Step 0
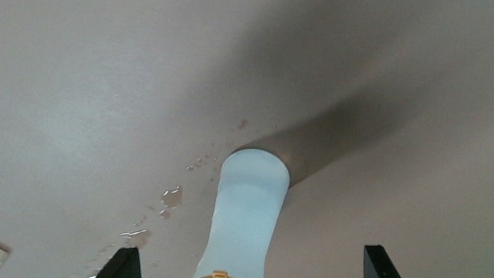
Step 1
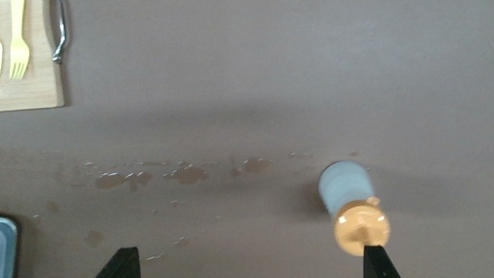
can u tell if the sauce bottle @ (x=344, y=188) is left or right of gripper right
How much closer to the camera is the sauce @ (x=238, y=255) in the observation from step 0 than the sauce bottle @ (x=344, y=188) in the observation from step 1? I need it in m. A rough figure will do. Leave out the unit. 0.17
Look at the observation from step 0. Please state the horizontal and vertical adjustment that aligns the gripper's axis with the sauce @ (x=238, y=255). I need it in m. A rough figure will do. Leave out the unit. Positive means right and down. [-0.02, +0.05]
